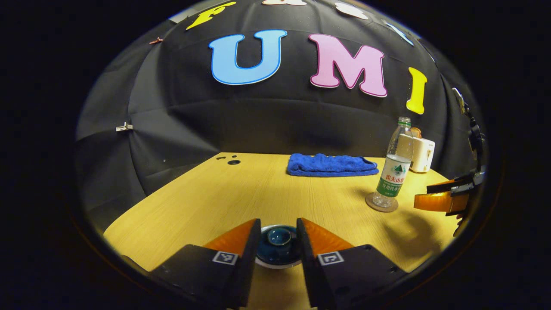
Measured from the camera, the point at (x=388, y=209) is 22 cm away.
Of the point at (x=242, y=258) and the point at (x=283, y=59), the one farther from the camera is the point at (x=283, y=59).
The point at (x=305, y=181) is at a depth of 40 cm.
